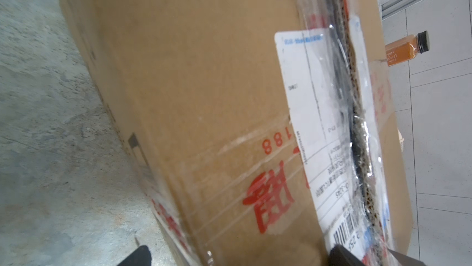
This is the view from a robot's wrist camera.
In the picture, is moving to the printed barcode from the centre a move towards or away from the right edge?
towards
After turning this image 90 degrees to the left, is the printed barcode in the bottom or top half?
top
